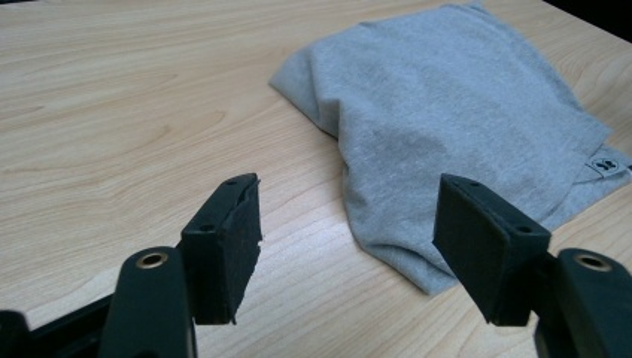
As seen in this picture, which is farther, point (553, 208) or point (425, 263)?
point (553, 208)

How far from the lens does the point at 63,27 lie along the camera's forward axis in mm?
305

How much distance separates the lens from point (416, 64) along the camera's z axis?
244 mm

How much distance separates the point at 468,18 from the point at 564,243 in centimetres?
21.5

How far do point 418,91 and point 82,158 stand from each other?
23.2 cm

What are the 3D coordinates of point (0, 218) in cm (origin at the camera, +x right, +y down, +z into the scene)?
(-17.8, 2.2, 18.1)

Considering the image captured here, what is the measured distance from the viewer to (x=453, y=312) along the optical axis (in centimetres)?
17.5

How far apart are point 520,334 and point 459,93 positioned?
0.157m

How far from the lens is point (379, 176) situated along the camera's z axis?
20.1cm

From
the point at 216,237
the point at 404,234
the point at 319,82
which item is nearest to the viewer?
the point at 216,237

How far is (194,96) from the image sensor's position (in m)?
0.263

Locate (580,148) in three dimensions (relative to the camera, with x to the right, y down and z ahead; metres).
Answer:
(0.211, -0.025, 0.256)

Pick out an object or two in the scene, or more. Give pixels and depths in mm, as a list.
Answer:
- small label (607, 163): 249 mm
- cloth (447, 96): 228 mm

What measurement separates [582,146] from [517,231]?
25.7 centimetres

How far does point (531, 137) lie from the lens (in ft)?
0.762

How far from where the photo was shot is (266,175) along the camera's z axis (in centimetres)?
22.0

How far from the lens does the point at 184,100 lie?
25.8cm
